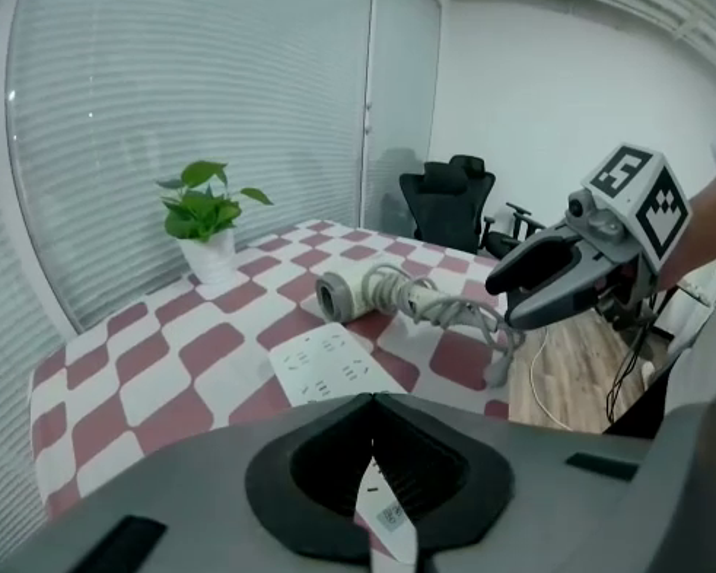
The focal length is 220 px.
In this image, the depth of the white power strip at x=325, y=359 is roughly 212 mm.
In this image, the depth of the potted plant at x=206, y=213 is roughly 334 mm.
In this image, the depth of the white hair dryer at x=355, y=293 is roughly 271 mm.
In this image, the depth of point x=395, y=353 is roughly 257 mm.
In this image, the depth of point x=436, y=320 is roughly 218 mm.
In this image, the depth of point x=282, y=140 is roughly 553 mm.
